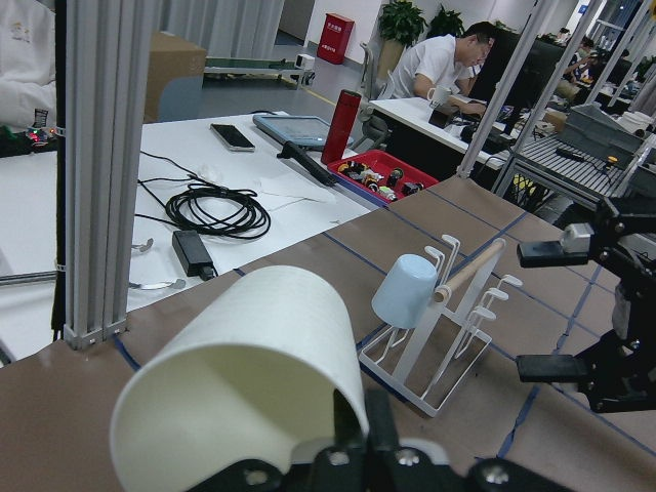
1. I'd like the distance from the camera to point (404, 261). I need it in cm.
About 64.1 centimetres from the camera.
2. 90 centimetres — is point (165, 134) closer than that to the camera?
No.
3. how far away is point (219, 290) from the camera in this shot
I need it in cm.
About 72.5 centimetres.
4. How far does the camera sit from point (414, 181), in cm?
Approximately 150.2 centimetres.
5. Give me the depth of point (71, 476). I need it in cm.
The camera is 44.8 centimetres from point (71, 476).
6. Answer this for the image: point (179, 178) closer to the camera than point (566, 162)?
Yes.
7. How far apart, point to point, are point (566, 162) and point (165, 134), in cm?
That's roughly 165.5 centimetres.
